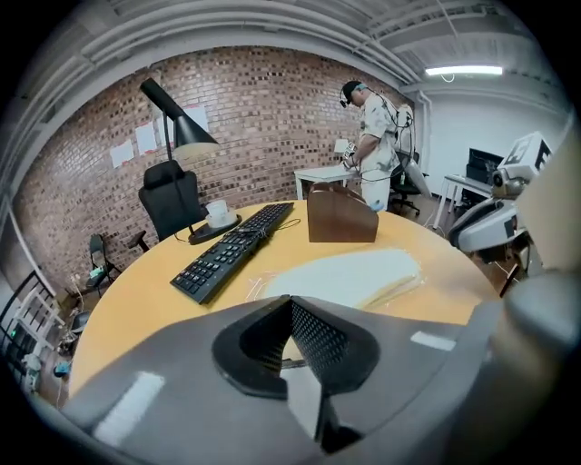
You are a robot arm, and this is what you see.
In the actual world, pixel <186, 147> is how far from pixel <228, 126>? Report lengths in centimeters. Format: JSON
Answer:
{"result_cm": 121.0}
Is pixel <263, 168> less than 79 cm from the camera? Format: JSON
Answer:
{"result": false}
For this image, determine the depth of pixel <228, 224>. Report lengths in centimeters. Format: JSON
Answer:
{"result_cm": 44.9}
